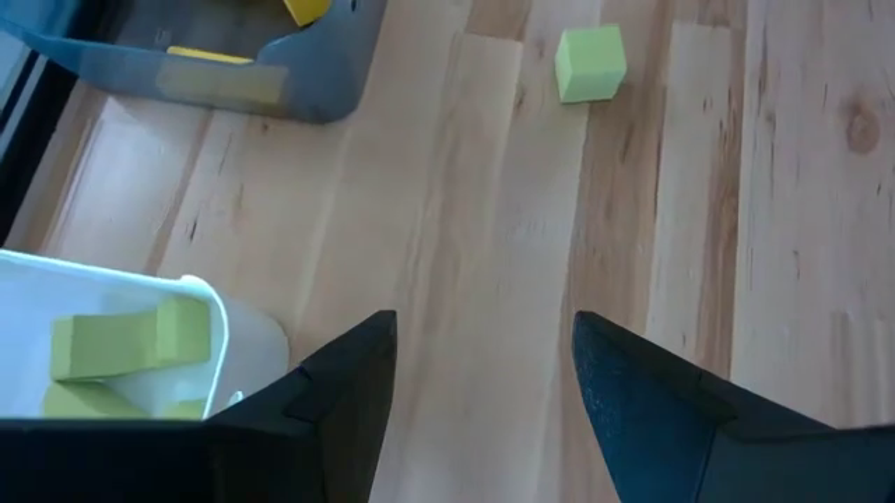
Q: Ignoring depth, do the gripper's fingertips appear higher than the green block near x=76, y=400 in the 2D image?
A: Yes.
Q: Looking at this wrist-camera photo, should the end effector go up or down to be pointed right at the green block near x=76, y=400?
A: Down.
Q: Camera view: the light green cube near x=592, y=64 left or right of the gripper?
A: Right.
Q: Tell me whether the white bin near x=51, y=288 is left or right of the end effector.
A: Left.
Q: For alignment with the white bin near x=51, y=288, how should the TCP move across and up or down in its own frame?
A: Left by 0.229m; down by 0.045m.
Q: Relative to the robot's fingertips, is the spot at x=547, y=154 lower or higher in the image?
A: Higher.
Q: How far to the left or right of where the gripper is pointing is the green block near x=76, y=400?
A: Left by 0.179m.
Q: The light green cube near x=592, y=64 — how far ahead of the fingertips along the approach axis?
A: 0.166m.
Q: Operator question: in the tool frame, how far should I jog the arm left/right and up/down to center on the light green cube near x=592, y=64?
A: Right by 0.065m; up by 0.069m.
